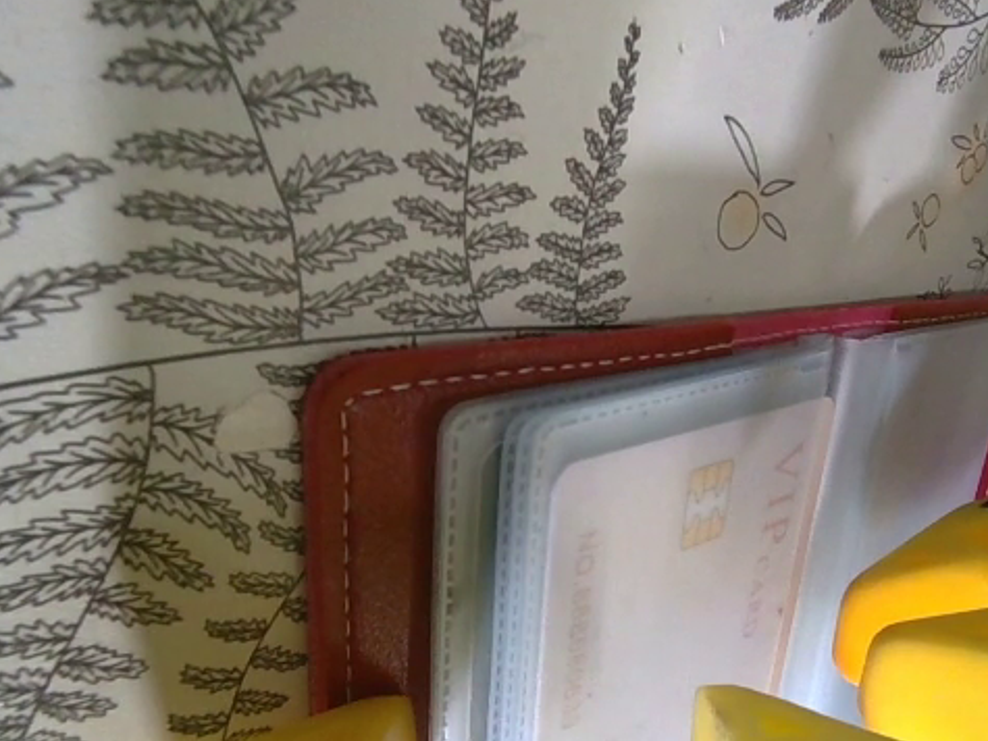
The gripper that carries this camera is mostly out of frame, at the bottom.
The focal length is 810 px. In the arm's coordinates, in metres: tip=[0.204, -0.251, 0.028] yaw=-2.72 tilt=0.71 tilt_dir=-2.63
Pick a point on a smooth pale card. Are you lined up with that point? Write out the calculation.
Smooth pale card: pixel (668, 581)
Going straight down, the gripper lands at: (532, 712)
Offset right in the image ≈ 0.023 m
Offset up in the image ≈ 0.008 m
Image right, in the arm's axes = (cos(yaw), sin(yaw)) = (cos(-2.72), sin(-2.72)) = (-0.912, -0.409)
Image up, in the arm's axes = (-sin(yaw), cos(yaw)) = (0.409, -0.912)
Move = offset right × image right + offset up × image up = 0.023 × (-0.912, -0.409) + 0.008 × (0.409, -0.912) = (-0.018, -0.017) m
New position = tip + move = (0.204, -0.251) + (-0.018, -0.017) = (0.186, -0.268) m
Distance to move = √((-0.018)² + (-0.017)²) = 0.025 m
Lined up (within 0.02 m)? 0.025 ≥ 0.02, so no
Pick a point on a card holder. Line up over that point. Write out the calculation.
Card holder: pixel (362, 538)
Going straight down, the gripper lands at: (532, 712)
Offset right in the image ≈ -0.015 m
Offset up in the image ≈ 0.027 m
Image right, in the arm's axes = (cos(yaw), sin(yaw)) = (cos(-2.72), sin(-2.72)) = (-0.912, -0.409)
Image up, in the arm's axes = (-sin(yaw), cos(yaw)) = (0.409, -0.912)
Move = offset right × image right + offset up × image up = -0.015 × (-0.912, -0.409) + 0.027 × (0.409, -0.912) = (0.025, -0.018) m
New position = tip + move = (0.204, -0.251) + (0.025, -0.018) = (0.229, -0.269) m
Distance to move = √(0.025² + (-0.018)²) = 0.031 m
Lined up before moving (within 0.02 m)? 0.031 ≥ 0.02, so no
